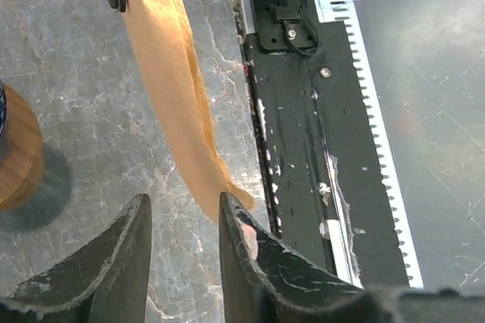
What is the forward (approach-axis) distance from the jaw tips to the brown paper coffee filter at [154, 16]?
0.017 m
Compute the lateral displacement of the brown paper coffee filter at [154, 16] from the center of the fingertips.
left 0.007 m
